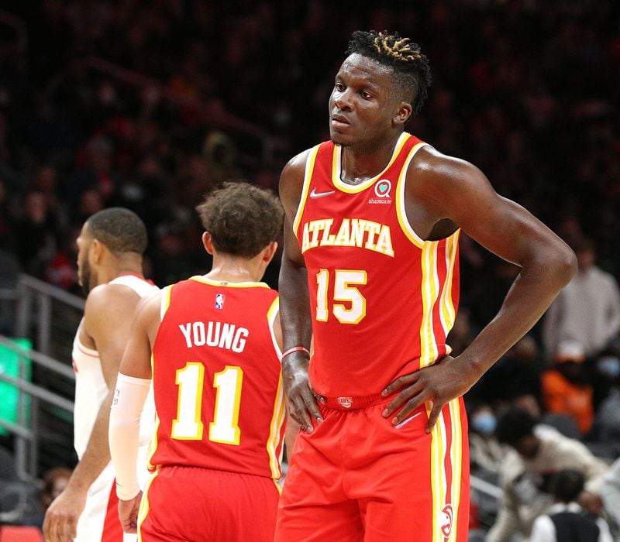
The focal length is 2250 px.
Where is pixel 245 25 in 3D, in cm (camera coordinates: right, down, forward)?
(-90, -341, 3109)

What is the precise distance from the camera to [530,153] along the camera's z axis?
3206 cm

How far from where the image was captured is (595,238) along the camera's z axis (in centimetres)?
2970

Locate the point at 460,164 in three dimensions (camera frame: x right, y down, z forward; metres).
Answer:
(0.47, -0.33, 6.98)

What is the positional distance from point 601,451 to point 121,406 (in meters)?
13.3

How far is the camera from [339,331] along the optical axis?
23.5 feet

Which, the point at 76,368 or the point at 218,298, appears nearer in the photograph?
the point at 218,298

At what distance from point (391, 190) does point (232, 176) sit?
20564 millimetres

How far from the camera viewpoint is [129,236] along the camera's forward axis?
10.5 m

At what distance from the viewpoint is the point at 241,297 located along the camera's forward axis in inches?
333

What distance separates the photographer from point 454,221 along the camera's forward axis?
7.06 metres

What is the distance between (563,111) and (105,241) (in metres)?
22.9

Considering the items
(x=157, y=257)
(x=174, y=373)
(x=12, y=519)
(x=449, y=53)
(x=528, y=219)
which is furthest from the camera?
(x=449, y=53)

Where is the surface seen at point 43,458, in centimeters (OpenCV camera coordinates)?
(-237, 167, 1995)

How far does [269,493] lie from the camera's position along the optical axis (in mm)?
8312

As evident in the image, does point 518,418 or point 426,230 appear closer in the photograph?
point 426,230

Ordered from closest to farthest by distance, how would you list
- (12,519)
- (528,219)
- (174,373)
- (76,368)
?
(528,219) < (174,373) < (76,368) < (12,519)

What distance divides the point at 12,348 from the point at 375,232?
37.4 feet

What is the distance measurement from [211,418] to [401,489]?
1.56 m

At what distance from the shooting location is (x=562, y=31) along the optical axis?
110 feet

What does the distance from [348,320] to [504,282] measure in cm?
1863

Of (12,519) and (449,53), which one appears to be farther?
(449,53)

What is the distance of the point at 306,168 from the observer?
7.63 metres
